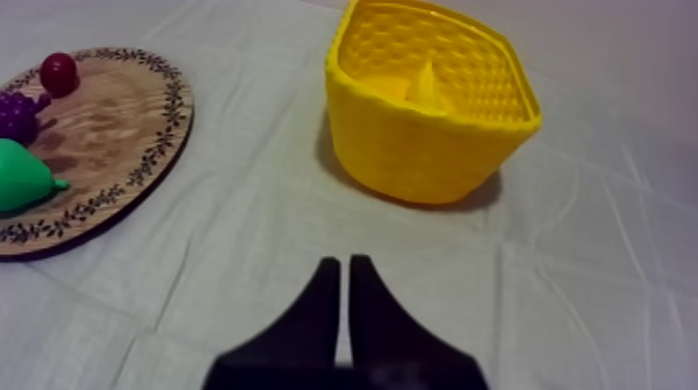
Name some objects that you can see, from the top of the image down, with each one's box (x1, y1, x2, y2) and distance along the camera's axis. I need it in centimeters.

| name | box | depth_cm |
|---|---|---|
| yellow plastic basket | [326, 0, 542, 204] | 45.9 |
| round wooden board | [0, 48, 193, 260] | 35.0 |
| red toy cherry | [39, 53, 78, 97] | 33.9 |
| green toy pear | [0, 139, 69, 212] | 24.6 |

